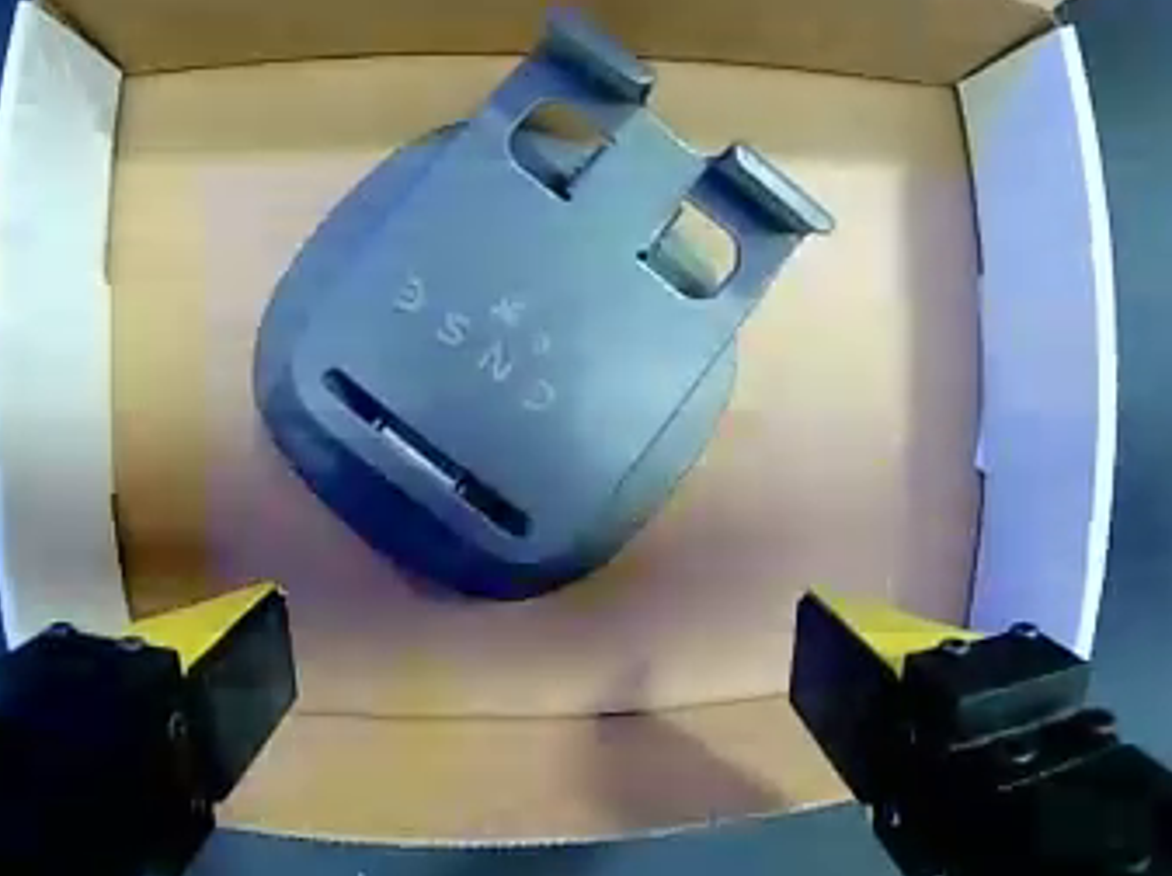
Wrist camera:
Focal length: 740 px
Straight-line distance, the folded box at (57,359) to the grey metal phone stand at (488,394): 8 cm.
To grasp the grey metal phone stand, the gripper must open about 8 cm.
